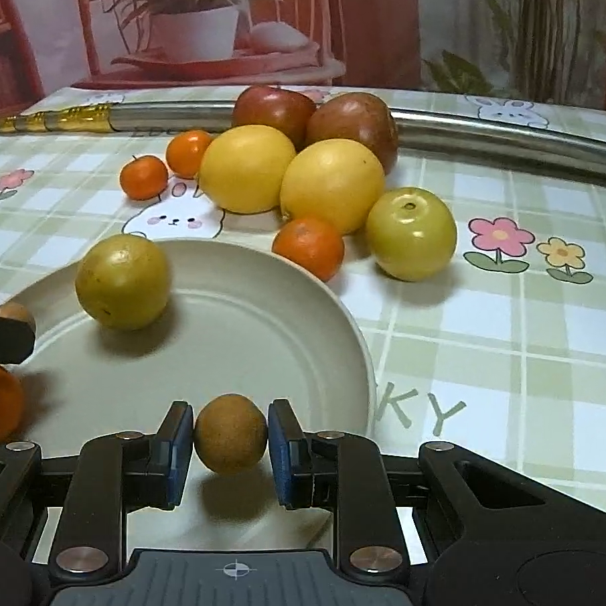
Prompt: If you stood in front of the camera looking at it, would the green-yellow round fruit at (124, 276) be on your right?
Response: yes

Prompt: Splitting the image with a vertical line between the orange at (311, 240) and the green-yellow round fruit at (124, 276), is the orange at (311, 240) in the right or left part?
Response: right

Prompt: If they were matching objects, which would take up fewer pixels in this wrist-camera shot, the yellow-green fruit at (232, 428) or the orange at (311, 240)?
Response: the orange

